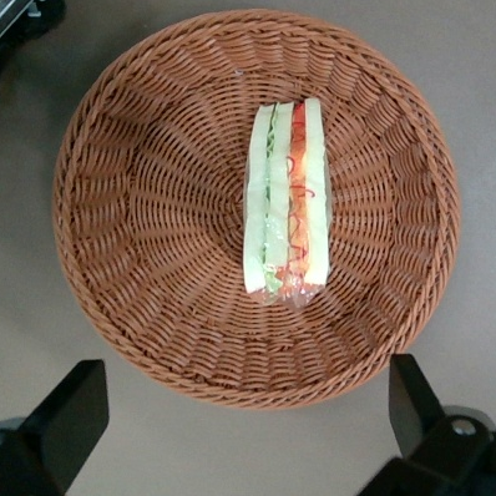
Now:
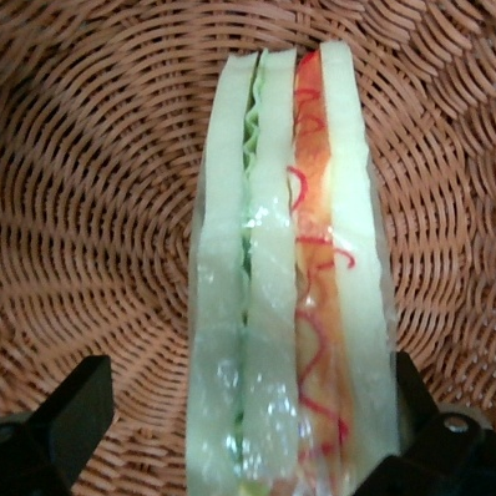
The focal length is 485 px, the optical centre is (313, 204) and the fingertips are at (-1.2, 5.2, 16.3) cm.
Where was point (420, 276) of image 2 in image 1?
[365, 223]
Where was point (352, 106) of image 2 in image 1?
[318, 129]
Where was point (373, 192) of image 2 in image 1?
[325, 167]
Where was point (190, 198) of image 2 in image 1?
[239, 180]
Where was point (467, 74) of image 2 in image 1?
[380, 112]
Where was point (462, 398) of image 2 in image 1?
[391, 294]
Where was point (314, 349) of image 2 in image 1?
[295, 226]
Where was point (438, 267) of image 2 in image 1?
[375, 219]
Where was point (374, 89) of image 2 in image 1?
[335, 121]
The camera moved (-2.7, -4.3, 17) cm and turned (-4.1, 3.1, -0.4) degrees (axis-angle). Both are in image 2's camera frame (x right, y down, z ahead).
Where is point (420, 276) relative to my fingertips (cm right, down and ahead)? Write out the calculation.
In image 1: (365, 223)
Lens distortion: small
Without the rotation = (365, 223) rotated by (4.1, -3.1, 0.4) degrees = (339, 189)
Disparity in y = 189 - 276 = -87 px
Pixels from centre = 189 - 204 = -15 px
Depth = (focal length · move down - pixels from centre · move ahead) / disparity = (485 · (-4.3) - (-15) · 17) / (-87) = (-2085.5 - (-255)) / (-87) = -1830.5 / (-87) = 21.0 cm
Right of the camera = (x - centre x) · depth / focal length = (420 - 313) · 21.0 / 485 = 4.6 cm
Down from the camera = (y - centre y) · depth / focal length = (276 - 204) · 21.0 / 485 = 3.1 cm
Offset = (right, down, depth) - fingertips = (4.6, 3.1, 21.0) - (-1.2, 5.2, 16.3) = (5.8, -2.1, 4.7) cm
Is that point where the fingertips would close? no
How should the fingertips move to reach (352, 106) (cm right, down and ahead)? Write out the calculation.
In image 1: (318, 129)
Lens distortion: small
Without the rotation = (318, 129) rotated by (4.1, -3.1, 0.4) degrees = (292, 93)
Disparity in x = 292 - 352 = -60 px
Pixels from centre = 292 - 313 = -21 px
Depth = (focal length · move right - pixels from centre · move ahead) / disparity = (485 · (-2.7) - (-21) · 17) / (-60) = (-1309.5 - (-357)) / (-60) = -952.5 / (-60) = 15.9 cm
Right of the camera = (x - centre x) · depth / focal length = (352 - 313) · 15.9 / 485 = 1.3 cm
Down from the camera = (y - centre y) · depth / focal length = (106 - 204) · 15.9 / 485 = -3.2 cm
Offset = (right, down, depth) - fingertips = (1.3, -3.2, 15.9) - (-1.2, 5.2, 16.3) = (2.5, -8.4, -0.4) cm
Is that point where the fingertips would close? no
